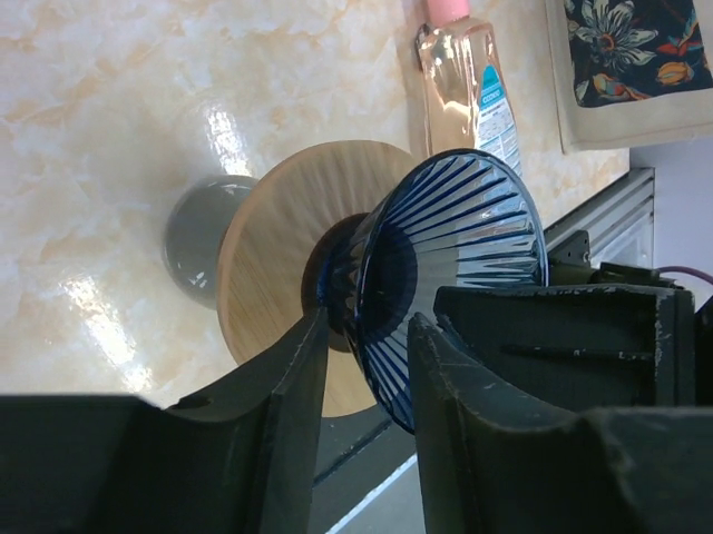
dist the grey round cup seen at (202, 238) to the round wooden disc seen at (284, 256): 14.2 cm
nearest pick (the round wooden disc seen at (284, 256), the grey round cup seen at (202, 238)): The round wooden disc
farther from viewpoint the spot at pixel (458, 290) vs the spot at pixel (670, 164): The spot at pixel (670, 164)
